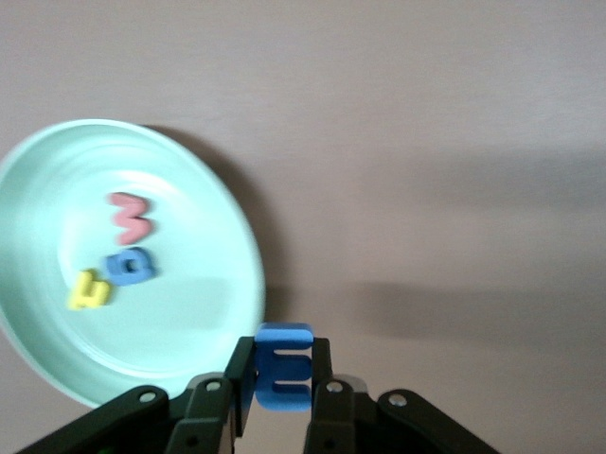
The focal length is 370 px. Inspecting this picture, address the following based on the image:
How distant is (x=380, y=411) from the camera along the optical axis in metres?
0.109

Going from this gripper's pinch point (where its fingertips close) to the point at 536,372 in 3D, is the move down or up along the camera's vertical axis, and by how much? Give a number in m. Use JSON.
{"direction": "down", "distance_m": 0.025}

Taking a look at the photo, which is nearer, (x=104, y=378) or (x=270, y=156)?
(x=270, y=156)

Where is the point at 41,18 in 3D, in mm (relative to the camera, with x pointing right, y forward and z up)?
(-170, 234, 136)

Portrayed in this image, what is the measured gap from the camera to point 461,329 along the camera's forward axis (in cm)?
22.7

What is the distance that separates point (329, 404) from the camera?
10.8 centimetres

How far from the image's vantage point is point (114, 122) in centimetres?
20.8

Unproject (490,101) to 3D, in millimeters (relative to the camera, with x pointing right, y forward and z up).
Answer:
(100, 199, 71)

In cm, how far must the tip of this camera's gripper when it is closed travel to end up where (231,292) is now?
8.8

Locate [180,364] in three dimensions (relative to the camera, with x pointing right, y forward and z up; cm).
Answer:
(-8.9, 25.9, -9.5)

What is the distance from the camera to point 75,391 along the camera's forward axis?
260 mm

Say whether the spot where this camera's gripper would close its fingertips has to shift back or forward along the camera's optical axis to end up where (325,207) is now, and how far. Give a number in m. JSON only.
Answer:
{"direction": "forward", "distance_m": 0.062}

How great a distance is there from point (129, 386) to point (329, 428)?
0.230 m

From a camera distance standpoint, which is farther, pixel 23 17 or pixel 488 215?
pixel 23 17

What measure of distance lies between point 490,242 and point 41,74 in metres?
0.306

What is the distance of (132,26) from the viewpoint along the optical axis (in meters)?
0.225

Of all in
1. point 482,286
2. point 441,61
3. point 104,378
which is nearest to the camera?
point 441,61

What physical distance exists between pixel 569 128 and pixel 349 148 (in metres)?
0.117

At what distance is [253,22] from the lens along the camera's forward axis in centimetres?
21.2

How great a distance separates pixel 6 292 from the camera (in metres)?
0.259

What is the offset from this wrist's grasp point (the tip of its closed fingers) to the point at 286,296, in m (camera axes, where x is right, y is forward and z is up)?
(-0.003, 0.078, 0.019)

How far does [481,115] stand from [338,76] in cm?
8.2

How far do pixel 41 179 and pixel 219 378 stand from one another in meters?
0.213

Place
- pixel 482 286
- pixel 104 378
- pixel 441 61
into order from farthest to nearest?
pixel 104 378 → pixel 482 286 → pixel 441 61

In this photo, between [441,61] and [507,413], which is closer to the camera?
[441,61]

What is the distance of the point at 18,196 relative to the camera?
0.247 meters

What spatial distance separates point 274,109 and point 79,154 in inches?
5.20
